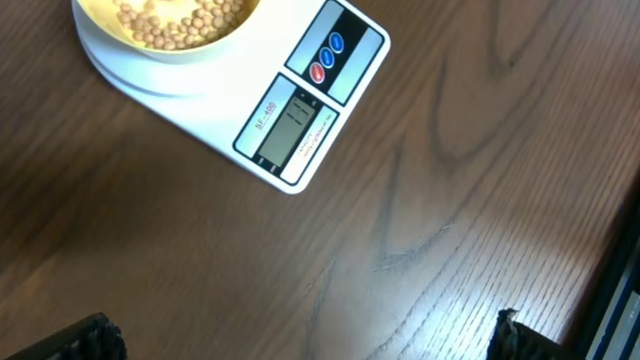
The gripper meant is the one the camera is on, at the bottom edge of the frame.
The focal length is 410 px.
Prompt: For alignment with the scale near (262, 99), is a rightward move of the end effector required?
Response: no

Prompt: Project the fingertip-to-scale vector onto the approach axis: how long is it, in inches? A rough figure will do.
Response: 9 inches

